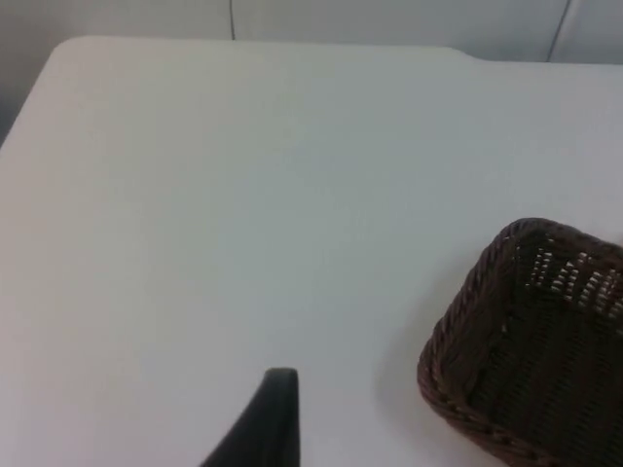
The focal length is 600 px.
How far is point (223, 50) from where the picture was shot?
72.8 cm

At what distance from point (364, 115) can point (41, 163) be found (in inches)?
13.21

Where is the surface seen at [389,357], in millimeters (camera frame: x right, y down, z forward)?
(58, 88, 465)

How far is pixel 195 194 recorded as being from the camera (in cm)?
57.1

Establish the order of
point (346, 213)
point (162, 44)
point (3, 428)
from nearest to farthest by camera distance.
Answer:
point (3, 428) < point (346, 213) < point (162, 44)

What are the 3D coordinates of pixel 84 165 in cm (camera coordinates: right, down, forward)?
(-22.7, -7.7, 59.1)

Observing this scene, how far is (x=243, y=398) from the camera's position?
0.438m

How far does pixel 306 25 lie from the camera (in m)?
0.727

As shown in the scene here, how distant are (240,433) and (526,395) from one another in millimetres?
401

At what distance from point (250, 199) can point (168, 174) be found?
8.8 cm

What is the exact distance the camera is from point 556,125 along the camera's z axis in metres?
0.658

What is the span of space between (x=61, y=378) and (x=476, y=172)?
421 millimetres

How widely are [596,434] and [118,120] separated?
530 mm

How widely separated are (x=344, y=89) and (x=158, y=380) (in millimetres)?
398

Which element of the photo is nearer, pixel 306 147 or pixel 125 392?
pixel 125 392

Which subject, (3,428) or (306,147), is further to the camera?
(306,147)

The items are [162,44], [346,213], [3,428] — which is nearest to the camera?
[3,428]

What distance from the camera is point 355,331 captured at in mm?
479

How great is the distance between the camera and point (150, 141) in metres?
0.617

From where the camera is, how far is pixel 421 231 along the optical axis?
0.551m

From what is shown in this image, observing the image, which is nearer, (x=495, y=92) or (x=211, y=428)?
(x=211, y=428)

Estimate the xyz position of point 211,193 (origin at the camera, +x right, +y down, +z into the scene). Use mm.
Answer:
(-99, -49, 573)

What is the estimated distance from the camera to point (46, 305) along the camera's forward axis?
48.4cm
